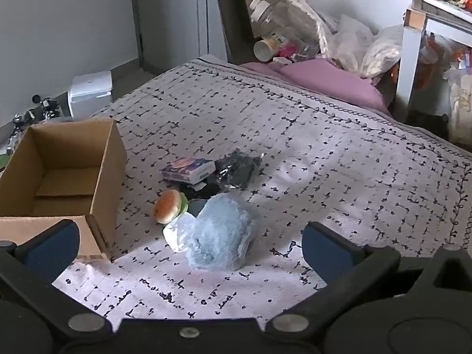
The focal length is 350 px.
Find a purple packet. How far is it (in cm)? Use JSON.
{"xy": [186, 169], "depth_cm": 51.7}
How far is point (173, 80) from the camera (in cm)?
80.4
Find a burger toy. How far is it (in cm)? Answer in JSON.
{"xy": [169, 206], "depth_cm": 45.1}
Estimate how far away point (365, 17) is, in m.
1.00
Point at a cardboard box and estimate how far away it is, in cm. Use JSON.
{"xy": [61, 178], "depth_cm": 56.3}
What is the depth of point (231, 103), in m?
0.71
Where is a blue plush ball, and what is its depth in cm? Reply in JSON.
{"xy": [219, 236], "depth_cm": 36.0}
